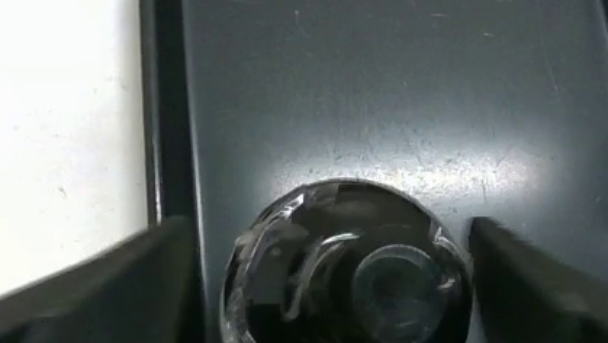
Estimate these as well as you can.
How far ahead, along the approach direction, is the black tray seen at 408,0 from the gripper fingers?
15.6 centimetres

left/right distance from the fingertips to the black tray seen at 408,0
right: 3.6 centimetres

